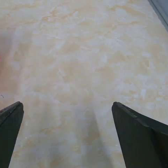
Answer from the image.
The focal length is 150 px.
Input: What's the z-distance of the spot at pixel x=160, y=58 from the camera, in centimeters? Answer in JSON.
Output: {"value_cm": 27.6}
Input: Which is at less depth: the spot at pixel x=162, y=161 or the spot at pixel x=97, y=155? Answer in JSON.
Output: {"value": "spot at pixel x=162, y=161"}
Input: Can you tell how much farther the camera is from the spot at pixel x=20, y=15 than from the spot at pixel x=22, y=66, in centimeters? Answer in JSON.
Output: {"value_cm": 6.4}
